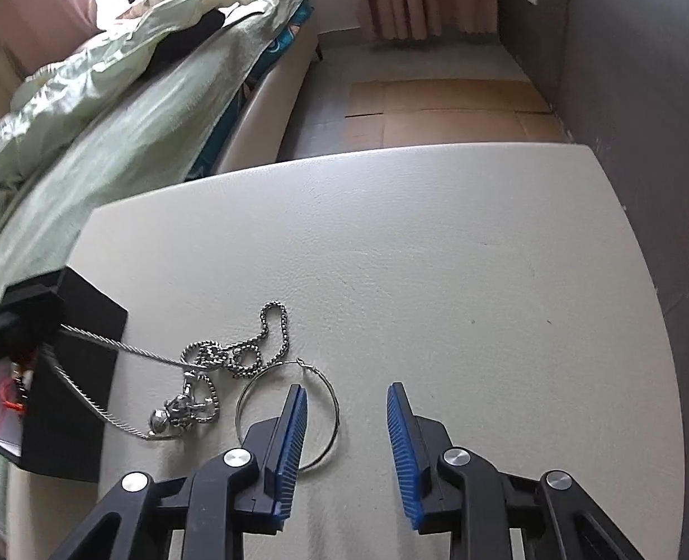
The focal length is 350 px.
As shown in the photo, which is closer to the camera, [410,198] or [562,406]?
[562,406]

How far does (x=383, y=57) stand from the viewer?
1.250 metres

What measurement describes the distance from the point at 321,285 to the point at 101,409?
15.4cm

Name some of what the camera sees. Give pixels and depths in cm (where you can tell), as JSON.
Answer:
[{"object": "thin silver chain necklace", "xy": [120, 347]}, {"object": "pendant", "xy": [171, 415], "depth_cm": 13.6}, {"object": "large thin hoop", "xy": [335, 402]}]

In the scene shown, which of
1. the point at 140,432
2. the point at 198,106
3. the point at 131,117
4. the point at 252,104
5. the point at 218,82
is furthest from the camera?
the point at 252,104

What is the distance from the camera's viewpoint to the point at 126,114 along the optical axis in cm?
42.9

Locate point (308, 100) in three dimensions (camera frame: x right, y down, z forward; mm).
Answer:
(-132, -671, 1155)

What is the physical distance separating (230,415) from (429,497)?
110 millimetres

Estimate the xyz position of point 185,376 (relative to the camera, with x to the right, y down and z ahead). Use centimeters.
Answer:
(-8.3, 4.9, 16.0)

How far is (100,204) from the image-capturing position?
30.5 centimetres

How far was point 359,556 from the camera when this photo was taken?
0.103 metres

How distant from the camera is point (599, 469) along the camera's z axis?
3.74 inches

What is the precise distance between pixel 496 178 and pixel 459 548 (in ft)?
0.621

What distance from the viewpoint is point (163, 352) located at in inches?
6.84

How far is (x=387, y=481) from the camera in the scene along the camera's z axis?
0.118 meters

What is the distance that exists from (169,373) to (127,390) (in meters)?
0.035

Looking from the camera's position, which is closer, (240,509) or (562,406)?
(240,509)

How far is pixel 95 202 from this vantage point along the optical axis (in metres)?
0.304
